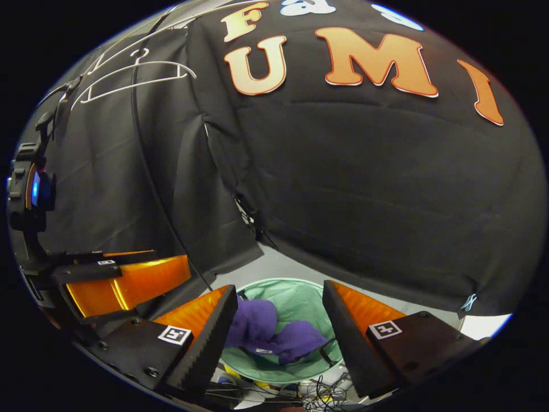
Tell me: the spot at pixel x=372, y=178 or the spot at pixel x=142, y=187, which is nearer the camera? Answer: Pretty sure it's the spot at pixel x=372, y=178.
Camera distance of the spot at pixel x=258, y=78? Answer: It's roughly 0.544m from the lens.
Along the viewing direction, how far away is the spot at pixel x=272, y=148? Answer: 0.702m or so.
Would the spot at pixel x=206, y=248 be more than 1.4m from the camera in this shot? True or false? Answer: false
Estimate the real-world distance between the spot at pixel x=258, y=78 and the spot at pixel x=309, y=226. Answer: I'd say 0.737m.
